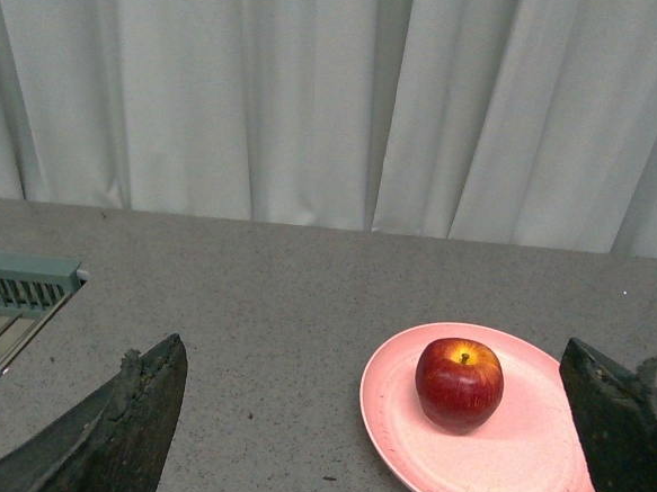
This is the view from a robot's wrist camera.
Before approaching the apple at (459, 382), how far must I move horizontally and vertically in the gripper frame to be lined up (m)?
Shift 0.101m right and 0.206m down.
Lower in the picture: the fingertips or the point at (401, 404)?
The point at (401, 404) is lower in the picture.
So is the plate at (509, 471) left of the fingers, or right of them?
The plate at (509, 471)? right.
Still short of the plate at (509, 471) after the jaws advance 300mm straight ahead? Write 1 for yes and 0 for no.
0
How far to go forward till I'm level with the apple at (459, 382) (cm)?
Still 20.2cm.
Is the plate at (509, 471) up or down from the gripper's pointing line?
Shift down.
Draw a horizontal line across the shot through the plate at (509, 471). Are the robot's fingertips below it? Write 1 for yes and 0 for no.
0.
